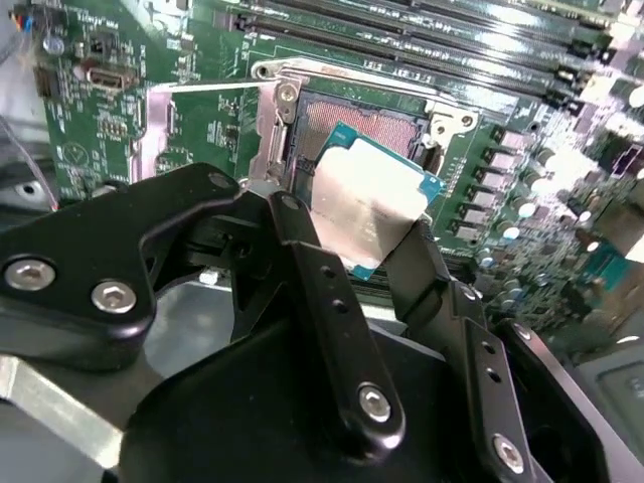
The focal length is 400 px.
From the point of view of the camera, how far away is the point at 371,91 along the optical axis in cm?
17.3

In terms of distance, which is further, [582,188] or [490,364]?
[582,188]

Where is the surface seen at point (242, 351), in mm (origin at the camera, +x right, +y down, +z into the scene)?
(-14, 20, 70)

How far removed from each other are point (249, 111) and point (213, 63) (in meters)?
0.024

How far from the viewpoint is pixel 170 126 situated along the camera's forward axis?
0.184 metres

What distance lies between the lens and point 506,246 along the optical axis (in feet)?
0.719

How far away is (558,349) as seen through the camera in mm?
241

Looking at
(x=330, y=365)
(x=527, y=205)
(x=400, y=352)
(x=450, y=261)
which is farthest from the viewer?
(x=450, y=261)

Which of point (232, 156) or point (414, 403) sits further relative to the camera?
point (232, 156)

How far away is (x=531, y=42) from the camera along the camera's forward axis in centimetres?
16.0

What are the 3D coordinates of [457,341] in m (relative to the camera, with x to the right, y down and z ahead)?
(0.033, 0.025, 0.096)

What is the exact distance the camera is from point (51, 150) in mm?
193

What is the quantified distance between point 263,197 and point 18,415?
13.0 centimetres

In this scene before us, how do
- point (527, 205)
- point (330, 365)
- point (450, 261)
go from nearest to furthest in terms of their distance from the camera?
1. point (330, 365)
2. point (527, 205)
3. point (450, 261)

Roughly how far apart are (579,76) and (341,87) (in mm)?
97

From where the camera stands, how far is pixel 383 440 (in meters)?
0.059

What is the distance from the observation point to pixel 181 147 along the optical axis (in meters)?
0.191

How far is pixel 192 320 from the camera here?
0.208m

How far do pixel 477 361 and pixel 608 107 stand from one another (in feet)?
0.511

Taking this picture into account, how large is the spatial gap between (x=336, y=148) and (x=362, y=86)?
5.0 cm

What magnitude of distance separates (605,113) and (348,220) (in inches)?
5.14

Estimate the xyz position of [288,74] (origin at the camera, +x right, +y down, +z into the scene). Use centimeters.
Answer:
(-1.4, -7.0, 16.8)
